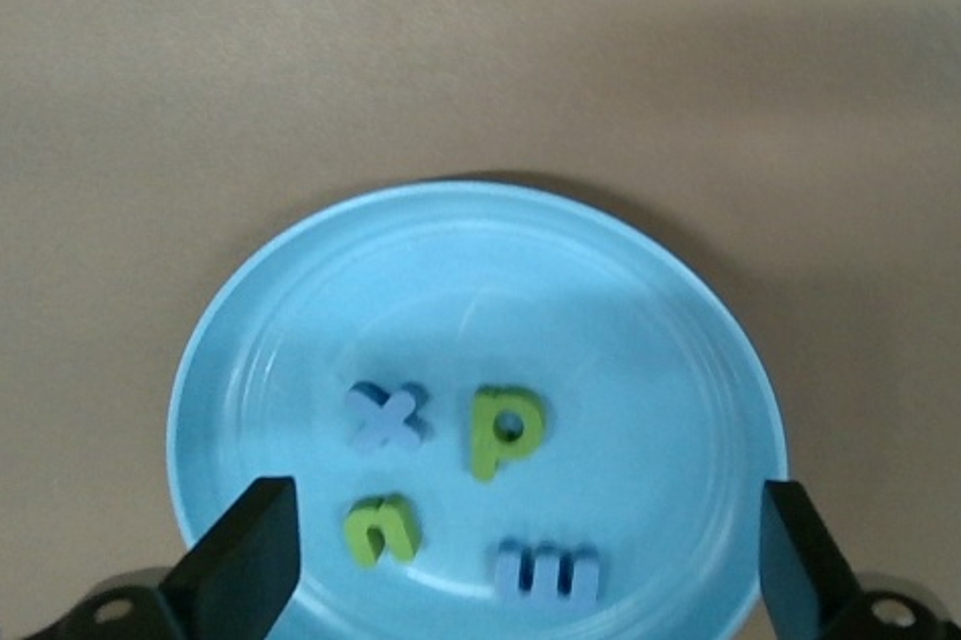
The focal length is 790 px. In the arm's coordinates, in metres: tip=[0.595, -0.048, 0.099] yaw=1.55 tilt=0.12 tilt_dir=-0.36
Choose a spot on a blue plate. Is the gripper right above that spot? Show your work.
Blue plate: at (438, 290)
Where the gripper would land: (559, 352)
Offset right in the picture ≈ -0.039 m
Offset up in the picture ≈ 0.022 m
Picture right, in the arm's axes = (cos(yaw), sin(yaw)) = (cos(1.55), sin(1.55)) = (0.021, 1.000)
Picture up, in the arm's axes = (-sin(yaw), cos(yaw)) = (-1.000, 0.021)
Move = offset right × picture right + offset up × picture up = -0.039 × (0.021, 1.000) + 0.022 × (-1.000, 0.021) = (-0.023, -0.039) m
Goal = tip + move = (0.595, -0.048) + (-0.023, -0.039) = (0.572, -0.087) m
Distance to move = √((-0.023)² + (-0.039)²) = 0.045 m
Lined up (within 0.02 m)? 0.045 ≥ 0.02, so no
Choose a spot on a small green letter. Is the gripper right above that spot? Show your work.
Small green letter: at (505, 416)
Where the gripper would land: (559, 352)
Offset right in the picture ≈ -0.020 m
Offset up in the picture ≈ -0.022 m
Picture right, in the arm's axes = (cos(yaw), sin(yaw)) = (cos(1.55), sin(1.55)) = (0.021, 1.000)
Picture up, in the arm's axes = (-sin(yaw), cos(yaw)) = (-1.000, 0.021)
Move = offset right × picture right + offset up × picture up = -0.020 × (0.021, 1.000) + (-0.022) × (-1.000, 0.021) = (0.022, -0.020) m
Goal = tip + move = (0.595, -0.048) + (0.022, -0.020) = (0.617, -0.068) m
Distance to move = √(0.022² + (-0.020)²) = 0.030 m
Lined up (within 0.02 m)? 0.030 ≥ 0.02, so no
